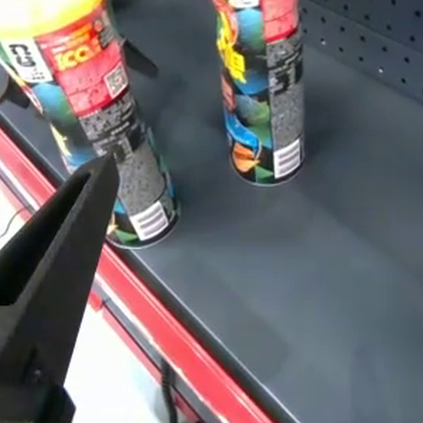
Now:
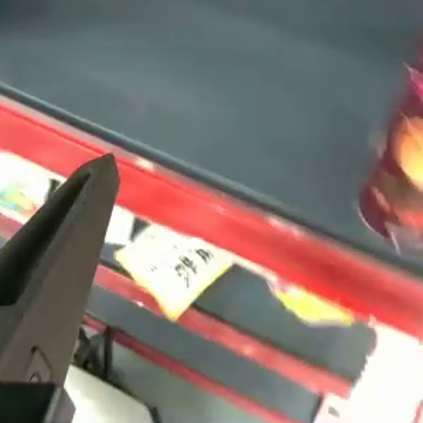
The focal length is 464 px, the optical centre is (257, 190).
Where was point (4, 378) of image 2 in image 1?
on the gripper
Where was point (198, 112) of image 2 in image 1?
[346, 393]
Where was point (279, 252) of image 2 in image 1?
out of view
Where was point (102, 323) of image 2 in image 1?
[189, 414]
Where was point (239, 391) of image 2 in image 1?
out of view
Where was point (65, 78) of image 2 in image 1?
[232, 310]
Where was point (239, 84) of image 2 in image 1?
[394, 370]
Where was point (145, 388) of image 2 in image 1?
out of view
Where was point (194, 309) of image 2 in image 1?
out of view
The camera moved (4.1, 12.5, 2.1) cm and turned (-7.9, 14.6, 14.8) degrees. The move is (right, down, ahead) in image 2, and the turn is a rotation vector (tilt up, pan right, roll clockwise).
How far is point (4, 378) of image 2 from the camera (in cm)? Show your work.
Same point in image 1: it moves with the camera, so can't triangulate
Depth ≈ 6.7 cm
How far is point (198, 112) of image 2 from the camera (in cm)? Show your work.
Same point in image 1: (346, 393)
Lens distortion: small
Corrected for the turn = (346, 393) rotated by (7.9, -14.6, -14.8) degrees = (264, 304)
Shift in y = 304 - 112 = 192 px
Pixels from centre = 304 - 190 = 114 px
Depth = (focal length * move down - pixels from centre * move ahead) / shift = (464 * 12.5 - 114 * 2.1) / 192 = (5800 - 239.4) / 192 = 5560.6 / 192 = 29.0 cm
